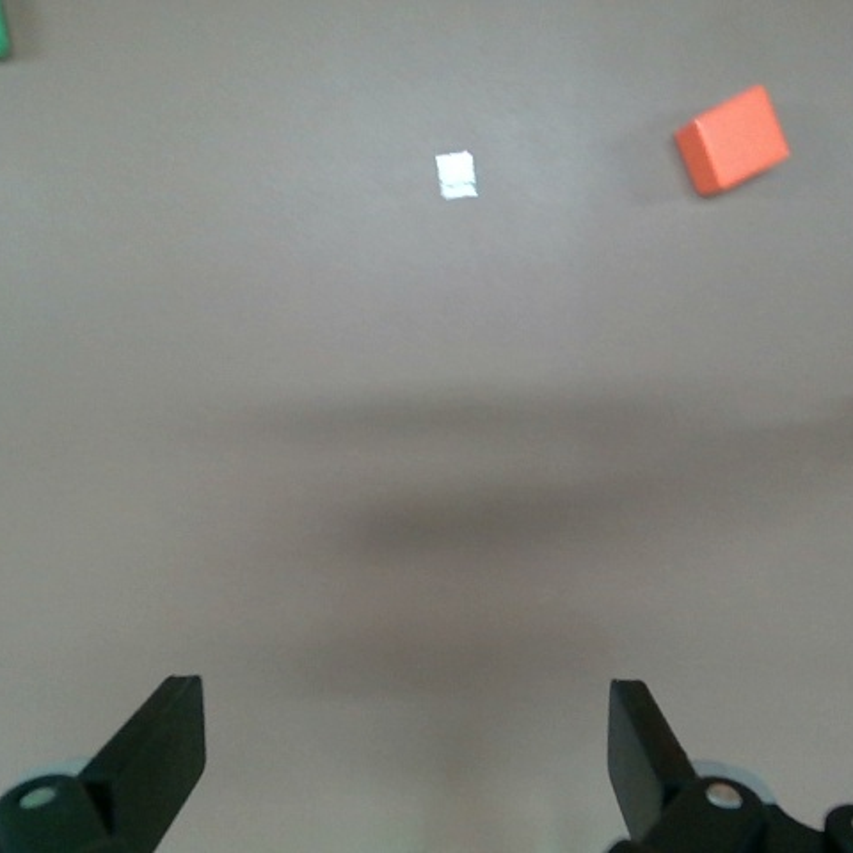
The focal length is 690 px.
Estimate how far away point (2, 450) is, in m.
0.568
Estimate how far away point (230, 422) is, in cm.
55.7
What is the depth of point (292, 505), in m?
0.574
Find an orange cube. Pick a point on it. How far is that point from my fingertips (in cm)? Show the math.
Where the fingertips would meet: at (408, 694), depth ≈ 16.4 cm
Orange cube: at (736, 141), depth ≈ 45.9 cm
Forward = object depth − fingertip depth = 45.9 − 16.4 = 29.5 cm
Right of the fingertips ≈ 20.2 cm
Down from the fingertips ≈ -25.9 cm
Total distance = √(forward² + right² + down²) = √(29.5² + 20.2² + (-25.9)²) = 44.1 cm
